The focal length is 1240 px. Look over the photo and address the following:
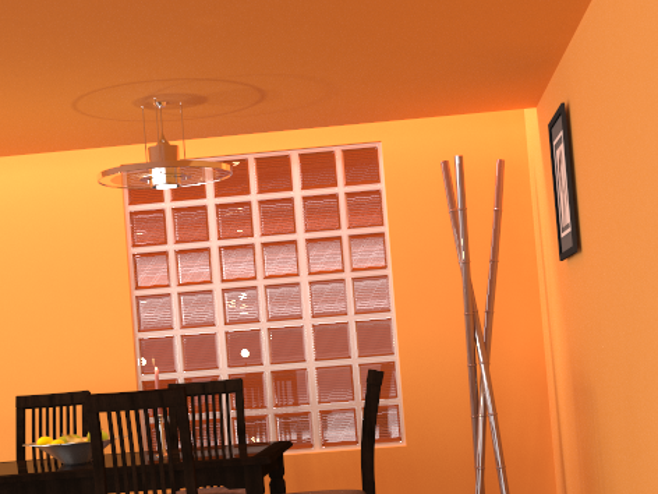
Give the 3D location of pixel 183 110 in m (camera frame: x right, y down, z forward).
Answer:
(-0.49, -0.46, 4.19)

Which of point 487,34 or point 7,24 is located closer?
point 7,24

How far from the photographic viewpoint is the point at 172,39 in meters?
3.29

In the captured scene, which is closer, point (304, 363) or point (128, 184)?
point (128, 184)

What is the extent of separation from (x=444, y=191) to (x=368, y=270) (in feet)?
1.45

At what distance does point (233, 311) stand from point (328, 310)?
15.4 inches

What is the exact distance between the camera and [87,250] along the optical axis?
513 cm

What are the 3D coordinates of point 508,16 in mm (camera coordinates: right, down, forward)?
(476, -611, 3327)

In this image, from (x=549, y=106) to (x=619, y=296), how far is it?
125 centimetres

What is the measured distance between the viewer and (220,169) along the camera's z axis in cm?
394

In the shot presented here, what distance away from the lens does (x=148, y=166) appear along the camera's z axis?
3802 millimetres

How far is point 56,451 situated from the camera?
388 centimetres

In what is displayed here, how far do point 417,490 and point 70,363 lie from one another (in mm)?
1520

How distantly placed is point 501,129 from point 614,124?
2021 mm

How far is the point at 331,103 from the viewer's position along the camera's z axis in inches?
168

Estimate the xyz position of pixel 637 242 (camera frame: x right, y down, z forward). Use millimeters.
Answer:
(710, -11, 2851)

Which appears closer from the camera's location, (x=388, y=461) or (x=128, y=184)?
(x=128, y=184)

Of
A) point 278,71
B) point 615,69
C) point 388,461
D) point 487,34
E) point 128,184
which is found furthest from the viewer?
point 388,461

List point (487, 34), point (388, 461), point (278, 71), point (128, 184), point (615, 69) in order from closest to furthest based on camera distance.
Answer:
point (615, 69), point (487, 34), point (278, 71), point (128, 184), point (388, 461)

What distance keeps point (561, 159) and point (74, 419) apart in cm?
202

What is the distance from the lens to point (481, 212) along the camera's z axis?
5.03 metres

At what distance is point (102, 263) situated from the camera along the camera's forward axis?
512 cm

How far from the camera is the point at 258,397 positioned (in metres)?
5.05
